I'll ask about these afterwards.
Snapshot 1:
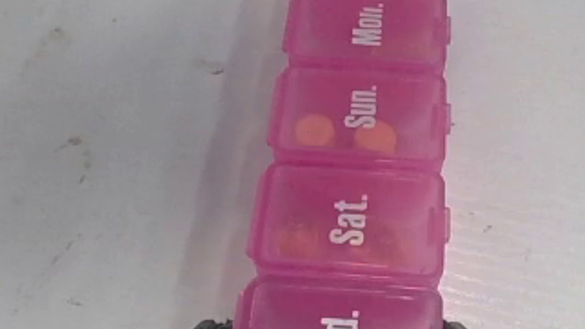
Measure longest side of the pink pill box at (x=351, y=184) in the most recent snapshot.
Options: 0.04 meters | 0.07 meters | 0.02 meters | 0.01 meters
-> 0.04 meters
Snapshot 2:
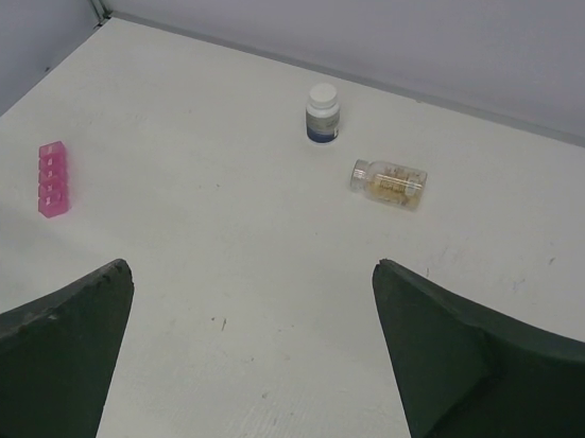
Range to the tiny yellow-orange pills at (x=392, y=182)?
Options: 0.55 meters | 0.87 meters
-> 0.55 meters
